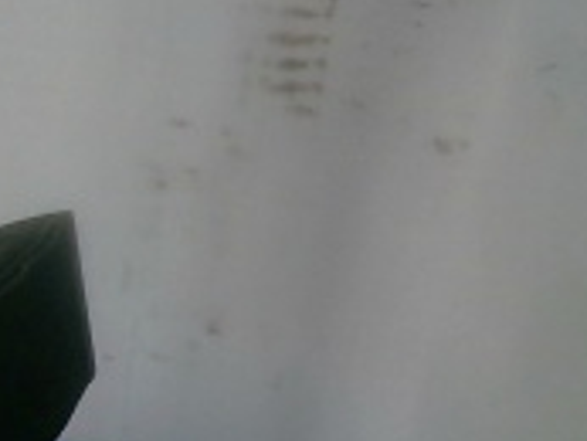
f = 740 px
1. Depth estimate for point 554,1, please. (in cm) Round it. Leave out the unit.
32
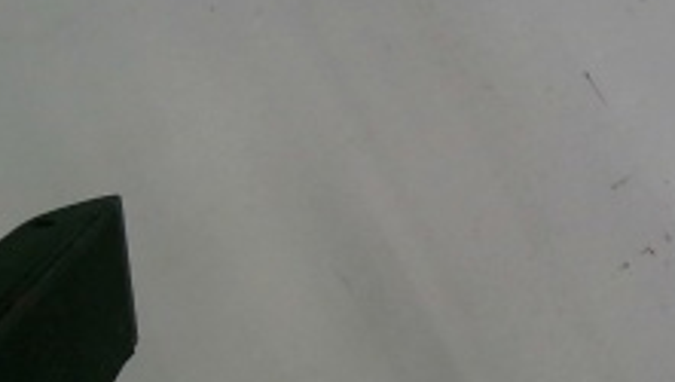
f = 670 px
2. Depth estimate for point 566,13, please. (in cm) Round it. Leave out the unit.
26
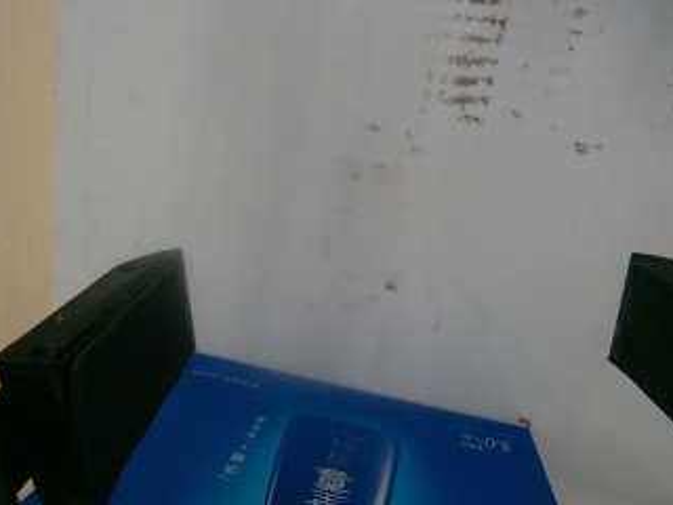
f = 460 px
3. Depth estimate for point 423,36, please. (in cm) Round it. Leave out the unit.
27
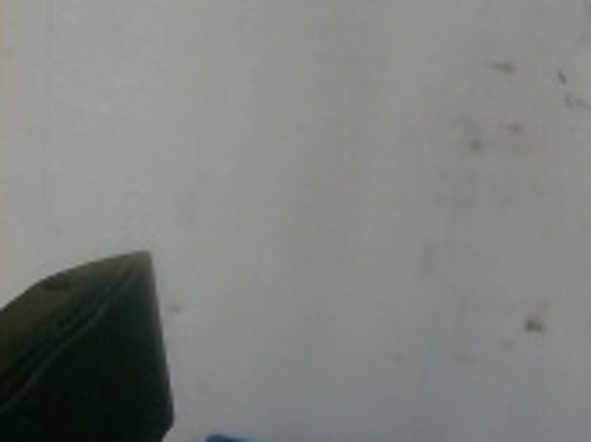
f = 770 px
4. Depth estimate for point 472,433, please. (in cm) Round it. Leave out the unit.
31
